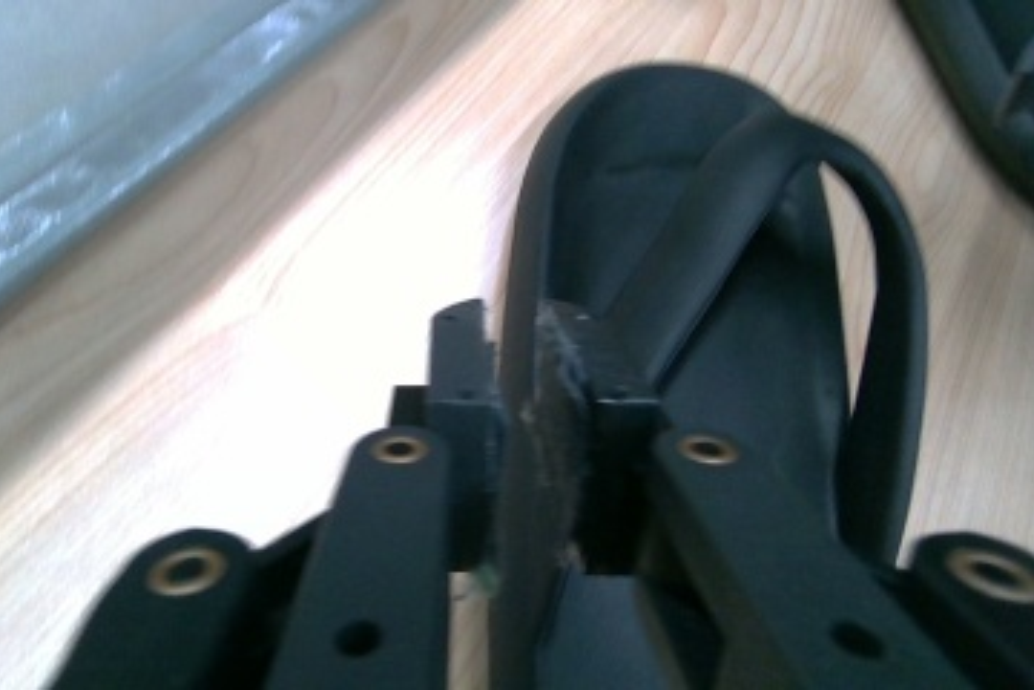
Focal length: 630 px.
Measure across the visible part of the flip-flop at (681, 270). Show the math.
Physical size ~ 13.3 cm
Edges: (521, 207), (922, 365)
Size in the image = sqrt((922 - 521)**2 + (365 - 207)**2) = 431 px
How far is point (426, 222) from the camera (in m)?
0.22
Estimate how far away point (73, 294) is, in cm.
18.8
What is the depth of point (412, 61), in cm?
25.4
